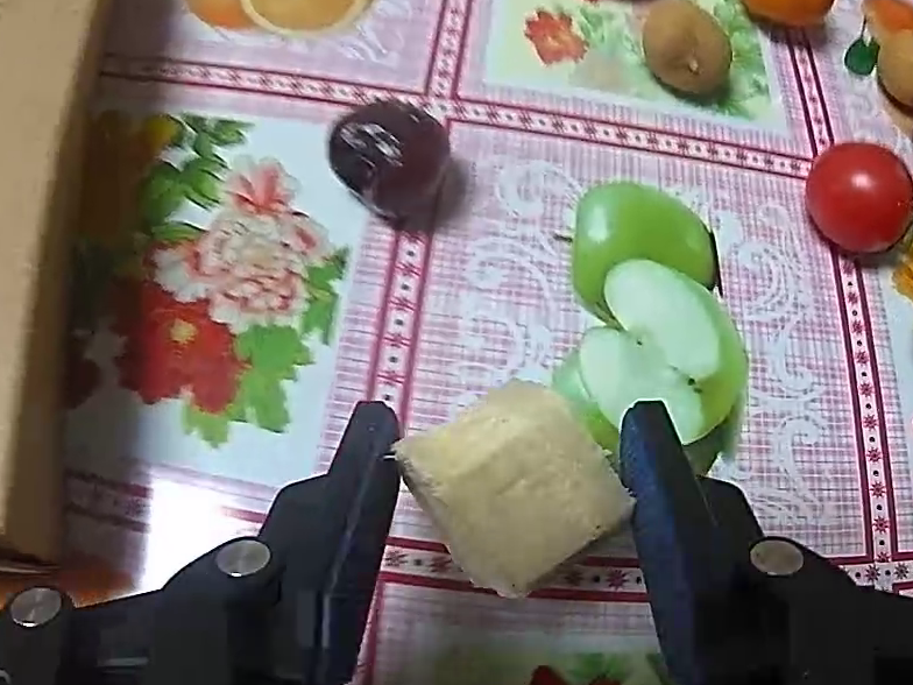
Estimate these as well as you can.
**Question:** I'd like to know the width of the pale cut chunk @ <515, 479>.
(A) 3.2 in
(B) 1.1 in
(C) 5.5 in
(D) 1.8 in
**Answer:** (B)

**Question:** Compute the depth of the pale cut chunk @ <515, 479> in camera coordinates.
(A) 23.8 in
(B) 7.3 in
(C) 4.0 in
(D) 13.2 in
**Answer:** (C)

